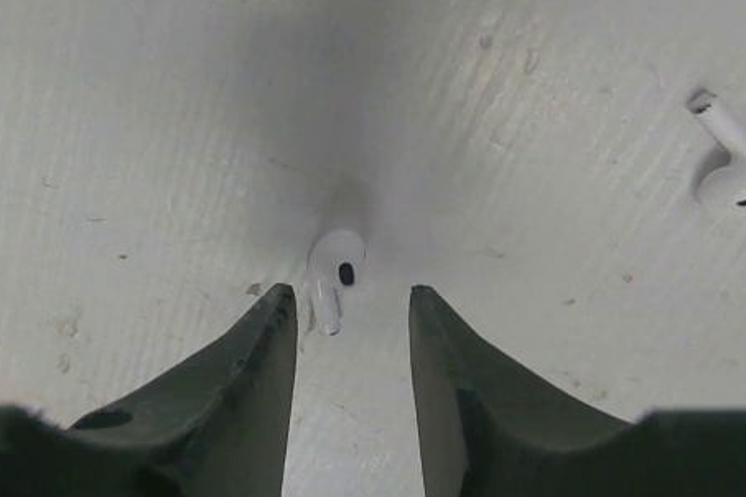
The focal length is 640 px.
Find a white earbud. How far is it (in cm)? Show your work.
Pixel: (740, 188)
Edge pixels: (729, 110), (737, 214)
Size in the image = √((737 − 729)² + (214 − 110)²) = 104 px
Actual size ≈ 2.5 cm
Distance from the camera = focal length × actual size ÷ size in the image = 640 × 2.5 ÷ 104 = 15.4 cm
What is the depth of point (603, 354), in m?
0.18
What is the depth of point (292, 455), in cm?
19.7
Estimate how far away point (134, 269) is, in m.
0.17
